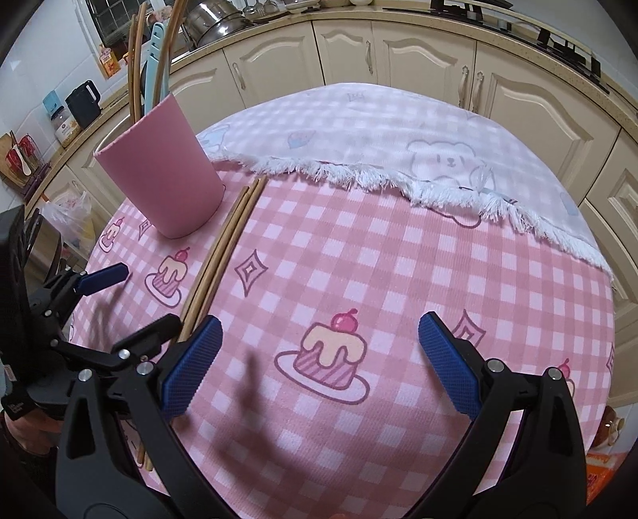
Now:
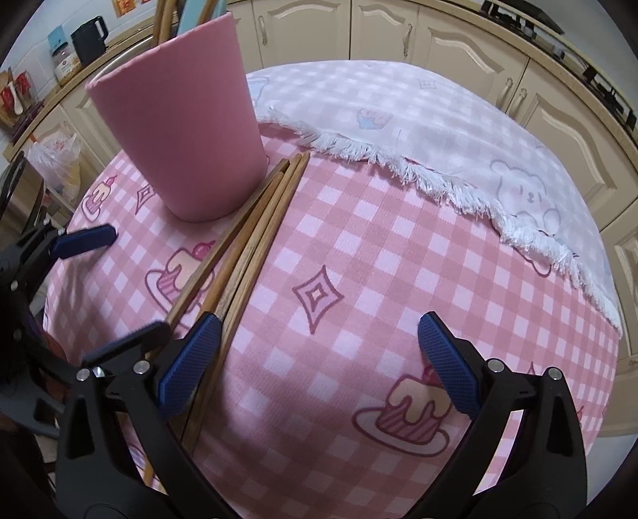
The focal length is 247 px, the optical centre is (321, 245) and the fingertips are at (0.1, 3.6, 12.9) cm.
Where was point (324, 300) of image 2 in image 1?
[254, 272]
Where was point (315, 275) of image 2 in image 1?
[248, 257]
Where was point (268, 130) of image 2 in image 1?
[226, 166]
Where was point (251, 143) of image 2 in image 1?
[207, 179]
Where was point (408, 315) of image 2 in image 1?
[316, 275]
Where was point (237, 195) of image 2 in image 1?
[201, 214]
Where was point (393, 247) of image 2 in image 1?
[306, 228]
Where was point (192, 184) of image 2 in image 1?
[169, 210]
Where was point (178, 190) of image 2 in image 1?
[163, 218]
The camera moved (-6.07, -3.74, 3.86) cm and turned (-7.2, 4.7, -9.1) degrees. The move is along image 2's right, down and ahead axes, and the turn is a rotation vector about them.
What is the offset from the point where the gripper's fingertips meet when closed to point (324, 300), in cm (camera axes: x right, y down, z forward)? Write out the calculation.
In image 1: (254, 272)
Lens distortion: small
With the camera's turn undone = (254, 272) rotated by (7.2, -4.7, 9.1) degrees = (231, 228)
Disparity in x = 231 - 324 = -93 px
Pixels from centre = 231 - 321 = -90 px
Depth = (focal length * move right - pixels from centre * move ahead) / disparity = (247 * (-6.07) - (-90) * 3.86) / (-93) = (-1499.29 - (-347.4)) / (-93) = -1151.89 / (-93) = 12.4 cm
Right of the camera = (x - centre x) * depth / focal length = (324 - 321) * 12.4 / 247 = 0.2 cm
Down from the camera = (y - centre y) * depth / focal length = (300 - 245) * 12.4 / 247 = 2.8 cm
From the fingertips = (right, down, depth) - fingertips = (0.2, 2.8, 12.4) - (0.1, 3.6, 12.9) = (0.1, -0.8, -0.5) cm
Between the fingers? yes
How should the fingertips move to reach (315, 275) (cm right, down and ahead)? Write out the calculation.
In image 1: (248, 257)
Lens distortion: small
With the camera's turn undone = (248, 257) rotated by (7.2, -4.7, 9.1) degrees = (226, 212)
Disparity in x = 226 - 315 = -89 px
Pixels from centre = 226 - 321 = -95 px
Depth = (focal length * move right - pixels from centre * move ahead) / disparity = (247 * (-6.07) - (-95) * 3.86) / (-89) = (-1499.29 - (-366.7)) / (-89) = -1132.59 / (-89) = 12.7 cm
Right of the camera = (x - centre x) * depth / focal length = (315 - 321) * 12.7 / 247 = -0.3 cm
Down from the camera = (y - centre y) * depth / focal length = (275 - 245) * 12.7 / 247 = 1.5 cm
From the fingertips = (right, down, depth) - fingertips = (-0.3, 1.5, 12.7) - (0.1, 3.6, 12.9) = (-0.4, -2.1, -0.2) cm
Between the fingers? no
